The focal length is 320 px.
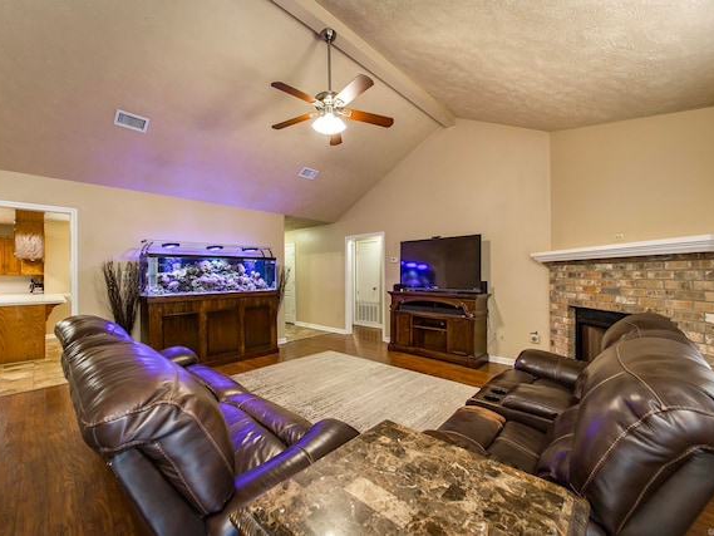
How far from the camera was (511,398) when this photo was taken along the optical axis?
6.30ft

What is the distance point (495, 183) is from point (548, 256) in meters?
1.30

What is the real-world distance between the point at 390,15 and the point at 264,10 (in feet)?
3.39

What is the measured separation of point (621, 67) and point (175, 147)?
411 centimetres

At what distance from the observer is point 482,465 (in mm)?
790

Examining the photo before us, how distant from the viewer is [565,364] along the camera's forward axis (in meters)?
2.33

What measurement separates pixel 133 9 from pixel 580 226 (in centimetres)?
467

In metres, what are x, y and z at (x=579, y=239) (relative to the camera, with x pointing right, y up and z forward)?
(2.54, 0.33, 3.76)

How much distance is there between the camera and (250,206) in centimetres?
507

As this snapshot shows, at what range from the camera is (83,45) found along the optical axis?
2.36 metres

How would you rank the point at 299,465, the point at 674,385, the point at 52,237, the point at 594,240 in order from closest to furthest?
the point at 674,385 < the point at 299,465 < the point at 594,240 < the point at 52,237

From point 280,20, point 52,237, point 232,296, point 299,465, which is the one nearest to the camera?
point 299,465

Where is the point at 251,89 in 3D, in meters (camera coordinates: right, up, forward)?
(-1.07, 1.80, 3.16)

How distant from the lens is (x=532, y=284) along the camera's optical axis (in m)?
4.25

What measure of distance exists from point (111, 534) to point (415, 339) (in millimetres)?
3999

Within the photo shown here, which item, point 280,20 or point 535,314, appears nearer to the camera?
point 280,20

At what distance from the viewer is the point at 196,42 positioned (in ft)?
8.50

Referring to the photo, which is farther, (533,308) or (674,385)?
(533,308)

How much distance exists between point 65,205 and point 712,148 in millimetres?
6313

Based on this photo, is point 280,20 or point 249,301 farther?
point 249,301

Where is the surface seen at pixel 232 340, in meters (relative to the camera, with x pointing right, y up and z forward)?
(-1.81, -1.05, 4.52)

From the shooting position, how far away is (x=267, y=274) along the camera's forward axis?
514cm

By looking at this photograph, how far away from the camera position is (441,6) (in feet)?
7.03
